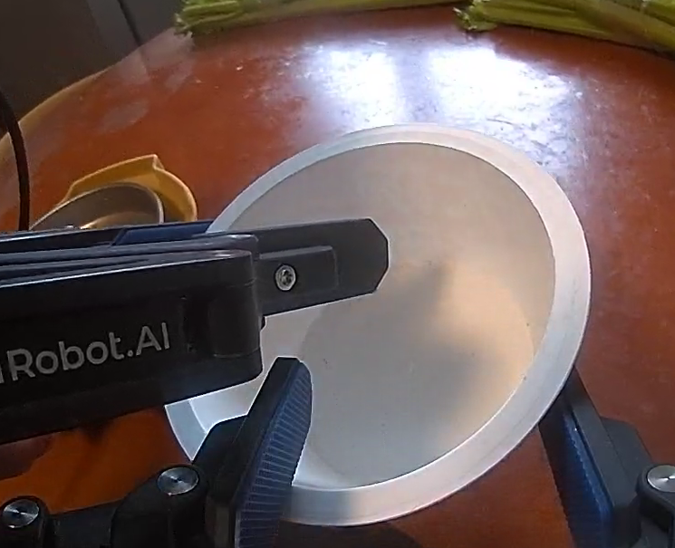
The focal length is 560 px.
the point at (x=240, y=523) vs the point at (x=137, y=20) nearer:
point at (x=240, y=523)
the point at (x=609, y=354) to the point at (x=660, y=353) straight line (mm):
21
the point at (x=660, y=353) camera range (mm):
189
the point at (x=427, y=36) z-depth (mm):
425
distance between the point at (x=53, y=171) and the point at (x=137, y=20) (mm):
612
the point at (x=53, y=171) depth estimate (mm):
468
lens-to-point at (x=609, y=354) distance (mm):
197
